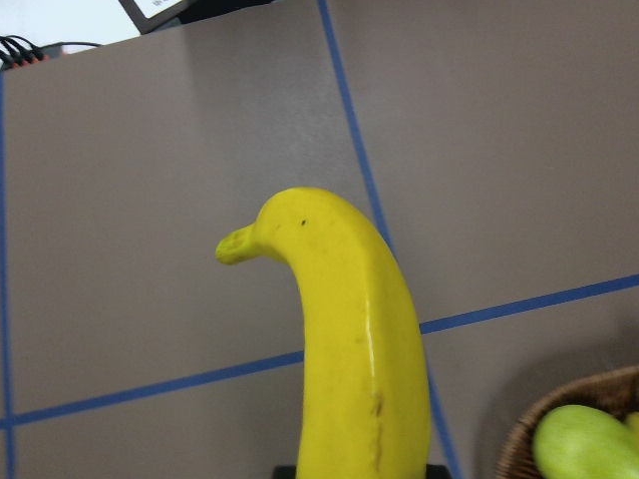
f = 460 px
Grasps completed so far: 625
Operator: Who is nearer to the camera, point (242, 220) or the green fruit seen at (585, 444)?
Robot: green fruit seen at (585, 444)
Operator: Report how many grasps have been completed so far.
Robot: 625 grasps
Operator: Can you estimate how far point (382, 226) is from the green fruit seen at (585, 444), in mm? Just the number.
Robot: 229
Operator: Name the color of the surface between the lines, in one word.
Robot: Grey
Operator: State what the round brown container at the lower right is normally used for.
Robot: It is normally used for holding items such as fruit.
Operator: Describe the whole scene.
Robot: A yellow banana, possibly a toy, is held up in front of the camera over a grey surface marked with blue lines. A brown bowl or basket with a green item in it sits at the lower right. Part of a white object and a dark cable show at the upper left.
